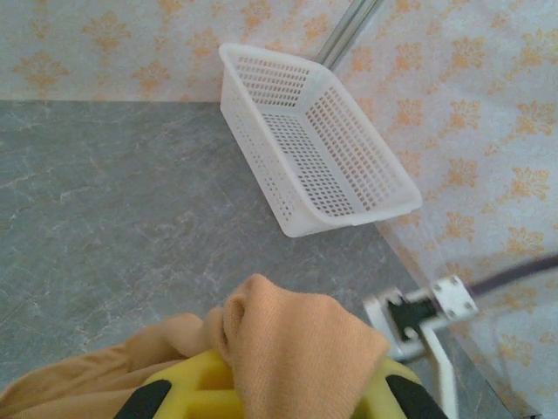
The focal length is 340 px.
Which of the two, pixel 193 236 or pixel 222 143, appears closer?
pixel 193 236

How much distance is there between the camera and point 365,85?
0.66m

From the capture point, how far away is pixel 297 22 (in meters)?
0.59

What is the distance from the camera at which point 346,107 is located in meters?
0.65

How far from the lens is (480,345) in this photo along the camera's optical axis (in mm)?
605

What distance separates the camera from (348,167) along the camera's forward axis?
25.40 inches

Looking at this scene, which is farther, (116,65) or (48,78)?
(116,65)

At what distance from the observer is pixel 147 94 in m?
0.53

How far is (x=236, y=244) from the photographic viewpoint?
18.04 inches

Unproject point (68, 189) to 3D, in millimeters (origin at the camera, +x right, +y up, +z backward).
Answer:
(-235, 23, -387)

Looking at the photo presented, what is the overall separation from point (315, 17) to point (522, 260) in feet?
1.73

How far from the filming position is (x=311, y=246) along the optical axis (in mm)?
525

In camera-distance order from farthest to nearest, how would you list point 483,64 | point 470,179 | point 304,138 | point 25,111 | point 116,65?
point 304,138, point 470,179, point 483,64, point 116,65, point 25,111

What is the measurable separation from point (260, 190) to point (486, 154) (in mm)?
362

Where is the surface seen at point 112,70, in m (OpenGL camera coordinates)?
(-0.224, 0.194, -0.471)

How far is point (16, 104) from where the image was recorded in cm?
41.7

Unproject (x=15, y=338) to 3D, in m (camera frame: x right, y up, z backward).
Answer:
(-0.221, -0.109, -0.289)

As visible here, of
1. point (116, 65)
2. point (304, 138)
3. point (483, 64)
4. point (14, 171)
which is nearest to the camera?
point (14, 171)

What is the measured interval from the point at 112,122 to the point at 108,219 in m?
0.16

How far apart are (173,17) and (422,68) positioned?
1.339 ft

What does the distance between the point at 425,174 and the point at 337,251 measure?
0.23m

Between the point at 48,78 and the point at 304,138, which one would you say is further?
the point at 304,138

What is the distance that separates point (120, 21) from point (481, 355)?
0.77 m
